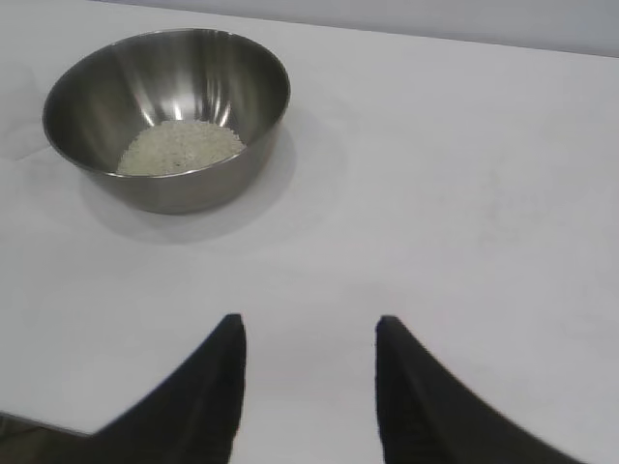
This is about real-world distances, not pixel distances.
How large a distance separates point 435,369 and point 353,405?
0.759 feet

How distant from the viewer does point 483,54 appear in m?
0.566

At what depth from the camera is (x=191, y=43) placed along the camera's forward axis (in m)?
0.462

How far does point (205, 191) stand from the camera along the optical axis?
0.380m

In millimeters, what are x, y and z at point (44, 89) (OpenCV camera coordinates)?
(-284, -140, 531)

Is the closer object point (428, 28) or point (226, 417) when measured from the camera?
point (226, 417)

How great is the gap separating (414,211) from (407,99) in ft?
0.511

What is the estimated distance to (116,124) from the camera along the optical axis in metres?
0.447

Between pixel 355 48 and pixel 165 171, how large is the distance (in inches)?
10.90

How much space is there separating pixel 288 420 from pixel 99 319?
0.153 m

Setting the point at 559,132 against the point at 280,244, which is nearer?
the point at 280,244

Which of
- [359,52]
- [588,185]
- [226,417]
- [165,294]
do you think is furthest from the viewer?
[359,52]

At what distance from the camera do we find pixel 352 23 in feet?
2.098

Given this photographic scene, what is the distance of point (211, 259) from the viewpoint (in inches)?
15.12

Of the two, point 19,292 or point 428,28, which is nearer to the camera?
point 19,292

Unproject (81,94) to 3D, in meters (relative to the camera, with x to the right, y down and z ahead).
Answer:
(-0.193, -0.107, 0.419)

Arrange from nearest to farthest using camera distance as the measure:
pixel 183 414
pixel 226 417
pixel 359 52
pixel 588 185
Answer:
pixel 183 414, pixel 226 417, pixel 588 185, pixel 359 52

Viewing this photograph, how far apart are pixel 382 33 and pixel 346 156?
22.3cm

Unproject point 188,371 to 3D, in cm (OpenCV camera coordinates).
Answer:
(-2.3, 2.8, 9.2)

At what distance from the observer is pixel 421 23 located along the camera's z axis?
2.013 ft

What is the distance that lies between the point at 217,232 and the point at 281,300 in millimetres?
84

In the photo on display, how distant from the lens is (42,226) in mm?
408

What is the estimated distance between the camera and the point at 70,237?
0.400 m
